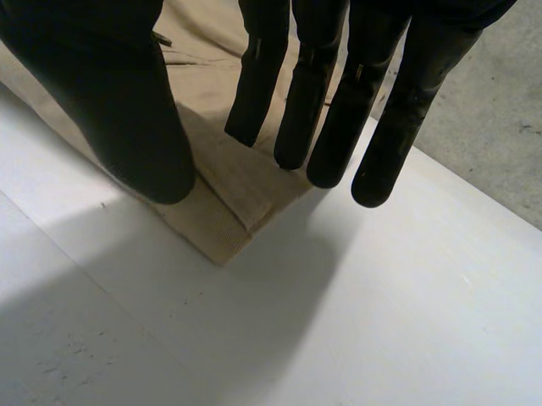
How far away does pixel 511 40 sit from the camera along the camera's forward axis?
0.46 m

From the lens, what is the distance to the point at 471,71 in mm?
487

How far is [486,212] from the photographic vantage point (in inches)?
16.40

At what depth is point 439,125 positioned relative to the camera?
0.53m

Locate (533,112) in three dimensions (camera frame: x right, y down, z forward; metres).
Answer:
(0.377, -0.126, 0.470)

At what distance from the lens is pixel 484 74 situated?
1.579ft

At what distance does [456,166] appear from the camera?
0.53 meters

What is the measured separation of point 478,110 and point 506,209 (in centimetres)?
15.5

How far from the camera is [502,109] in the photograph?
1.588 feet

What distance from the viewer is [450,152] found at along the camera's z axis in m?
0.53

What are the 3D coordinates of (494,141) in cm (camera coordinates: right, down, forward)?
(34.4, -8.9, 50.0)

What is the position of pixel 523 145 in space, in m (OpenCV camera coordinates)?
(0.376, -0.081, 0.486)

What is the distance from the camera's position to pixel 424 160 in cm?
50.1

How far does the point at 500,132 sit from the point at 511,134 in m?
0.01
